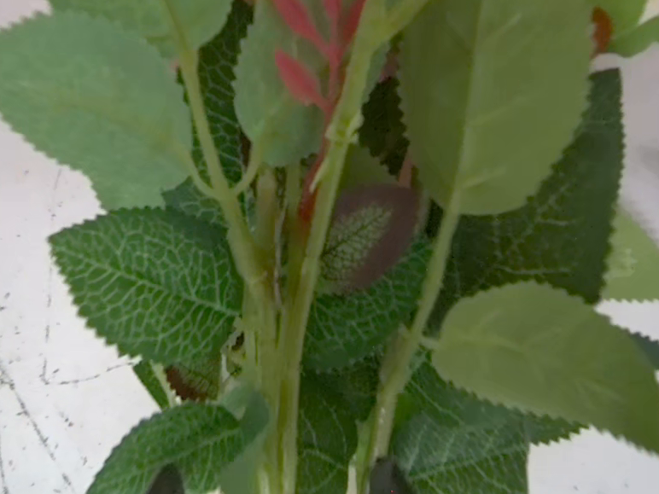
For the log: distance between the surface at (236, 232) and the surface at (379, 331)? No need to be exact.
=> Approximately 4cm
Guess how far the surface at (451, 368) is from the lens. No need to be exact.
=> Approximately 13cm
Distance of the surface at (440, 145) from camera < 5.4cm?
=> No
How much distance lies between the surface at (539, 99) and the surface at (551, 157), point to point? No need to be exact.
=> Approximately 1cm
